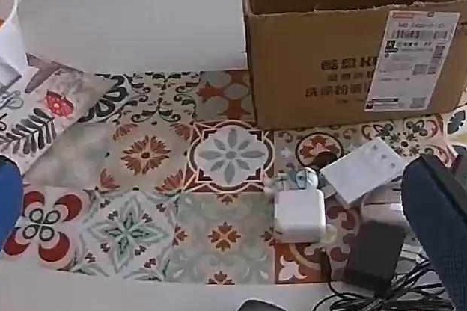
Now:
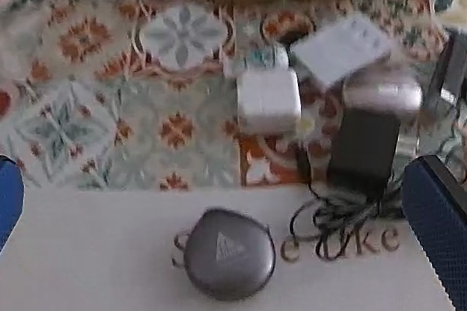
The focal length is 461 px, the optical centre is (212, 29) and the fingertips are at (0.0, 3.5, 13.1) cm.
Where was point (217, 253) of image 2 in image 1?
out of view
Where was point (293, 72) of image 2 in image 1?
[321, 192]
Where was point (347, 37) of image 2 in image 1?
[369, 159]
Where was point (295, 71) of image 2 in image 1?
[322, 191]
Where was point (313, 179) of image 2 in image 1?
[332, 278]
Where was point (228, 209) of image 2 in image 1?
[263, 300]
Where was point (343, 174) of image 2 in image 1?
[356, 275]
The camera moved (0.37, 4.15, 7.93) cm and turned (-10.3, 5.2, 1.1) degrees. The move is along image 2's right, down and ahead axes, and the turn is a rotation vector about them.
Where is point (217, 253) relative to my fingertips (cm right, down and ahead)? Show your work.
In image 1: out of view, so can't triangulate
Depth by eye ~ 24.3 cm
Right of the camera ~ 0.3 cm
Down from the camera ~ 12.9 cm
From the fingertips = (right, down, depth) - fingertips = (0.3, 12.9, 24.3) - (0.0, 3.5, 13.1) = (0.3, 9.4, 11.2) cm
If I closed now, would that point be between the fingertips? no
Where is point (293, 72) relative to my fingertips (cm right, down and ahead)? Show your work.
In image 1: (321, 192)
Lens distortion: too large to triangulate
Depth by eye ~ 33.6 cm
Right of the camera = (x - centre x) * depth / focal length = (293 - 212) * 33.6 / 461 = 5.9 cm
Down from the camera = (y - centre y) * depth / focal length = (72 - 29) * 33.6 / 461 = 3.1 cm
From the fingertips = (right, down, depth) - fingertips = (5.9, 3.1, 33.6) - (0.0, 3.5, 13.1) = (5.9, -0.4, 20.5) cm
If I closed now, would that point be between the fingertips? no
